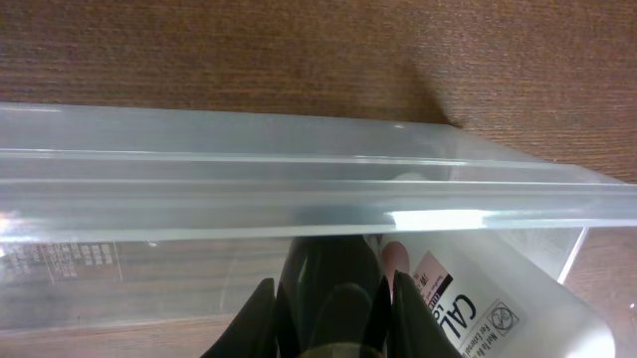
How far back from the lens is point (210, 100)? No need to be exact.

0.13 m.

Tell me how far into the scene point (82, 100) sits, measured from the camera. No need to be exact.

0.12 m.

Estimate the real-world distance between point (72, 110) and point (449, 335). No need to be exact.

0.16 m.

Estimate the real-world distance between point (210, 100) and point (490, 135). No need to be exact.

0.14 m.

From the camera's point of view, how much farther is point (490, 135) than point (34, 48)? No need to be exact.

0.05 m.

